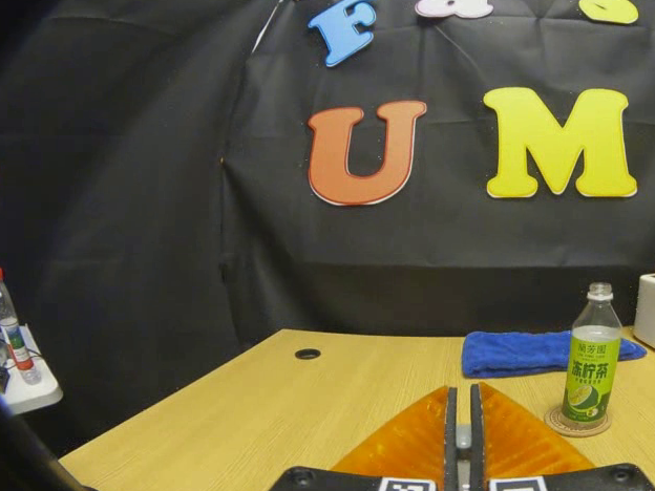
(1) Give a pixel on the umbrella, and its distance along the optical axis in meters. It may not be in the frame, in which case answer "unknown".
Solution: unknown
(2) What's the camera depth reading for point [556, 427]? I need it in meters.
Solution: 0.27
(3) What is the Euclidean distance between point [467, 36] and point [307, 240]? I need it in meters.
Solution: 0.71
